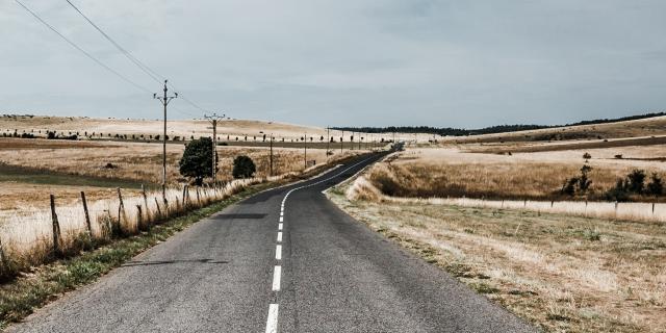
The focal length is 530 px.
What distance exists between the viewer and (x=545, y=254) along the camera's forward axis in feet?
55.4

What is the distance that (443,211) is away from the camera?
36.6 m

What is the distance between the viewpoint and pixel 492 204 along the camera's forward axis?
1928 inches

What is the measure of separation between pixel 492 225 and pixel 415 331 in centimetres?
2194

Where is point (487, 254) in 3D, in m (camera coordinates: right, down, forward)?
(4.38, 2.49, 15.06)

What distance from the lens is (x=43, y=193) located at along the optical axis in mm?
48750

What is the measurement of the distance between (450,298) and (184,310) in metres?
4.37

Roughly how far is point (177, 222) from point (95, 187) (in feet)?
140

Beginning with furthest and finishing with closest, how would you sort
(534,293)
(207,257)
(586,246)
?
(586,246), (207,257), (534,293)

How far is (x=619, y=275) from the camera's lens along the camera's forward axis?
13.7 meters

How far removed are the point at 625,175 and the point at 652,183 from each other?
881 cm

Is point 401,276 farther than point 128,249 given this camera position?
No

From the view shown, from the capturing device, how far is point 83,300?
9.02 meters

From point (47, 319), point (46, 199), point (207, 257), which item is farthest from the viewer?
point (46, 199)

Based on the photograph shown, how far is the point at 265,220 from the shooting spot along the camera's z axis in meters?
23.7

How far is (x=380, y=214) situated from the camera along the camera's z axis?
1105 inches

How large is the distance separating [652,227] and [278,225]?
22.3 m

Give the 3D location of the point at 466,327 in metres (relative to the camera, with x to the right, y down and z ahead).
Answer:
(1.84, 2.22, 7.32)

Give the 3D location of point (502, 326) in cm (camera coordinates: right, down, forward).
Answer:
(238, 225, 748)

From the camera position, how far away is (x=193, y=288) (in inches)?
381

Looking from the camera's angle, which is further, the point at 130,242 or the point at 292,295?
the point at 130,242

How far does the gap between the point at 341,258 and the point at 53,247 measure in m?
6.94
